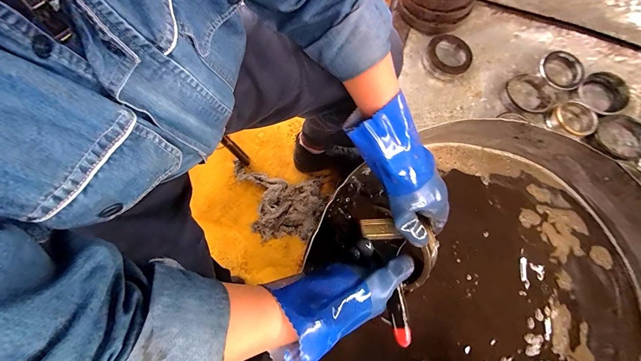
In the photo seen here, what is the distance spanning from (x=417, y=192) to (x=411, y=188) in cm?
1.4

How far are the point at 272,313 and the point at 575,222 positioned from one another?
0.515 m

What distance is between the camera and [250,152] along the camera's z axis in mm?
814

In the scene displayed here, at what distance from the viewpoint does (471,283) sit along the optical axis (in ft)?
1.459

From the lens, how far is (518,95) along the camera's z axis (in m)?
0.876

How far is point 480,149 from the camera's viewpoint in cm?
50.6

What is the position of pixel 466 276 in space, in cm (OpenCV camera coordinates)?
(23.2, 15.3, 44.8)

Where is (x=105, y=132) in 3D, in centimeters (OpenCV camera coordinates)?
(-14.5, -3.2, 19.0)

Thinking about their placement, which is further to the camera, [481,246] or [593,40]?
[593,40]

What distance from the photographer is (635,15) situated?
0.961 meters

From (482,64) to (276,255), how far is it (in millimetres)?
868

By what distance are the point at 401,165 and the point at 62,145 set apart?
0.297 meters

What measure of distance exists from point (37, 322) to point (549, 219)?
63.2 cm

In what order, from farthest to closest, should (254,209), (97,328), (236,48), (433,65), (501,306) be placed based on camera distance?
(433,65), (254,209), (501,306), (236,48), (97,328)

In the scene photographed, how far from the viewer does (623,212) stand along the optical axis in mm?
431

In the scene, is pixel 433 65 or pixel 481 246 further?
pixel 433 65

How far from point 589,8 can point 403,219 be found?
1.174m

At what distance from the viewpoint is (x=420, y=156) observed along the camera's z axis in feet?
1.103

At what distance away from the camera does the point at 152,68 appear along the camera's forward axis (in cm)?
21.6

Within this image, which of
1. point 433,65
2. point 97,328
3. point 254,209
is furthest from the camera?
point 433,65

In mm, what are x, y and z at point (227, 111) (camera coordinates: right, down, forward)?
(-102, -75, 308)

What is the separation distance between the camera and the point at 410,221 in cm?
37.3

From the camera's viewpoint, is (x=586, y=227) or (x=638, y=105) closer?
(x=586, y=227)
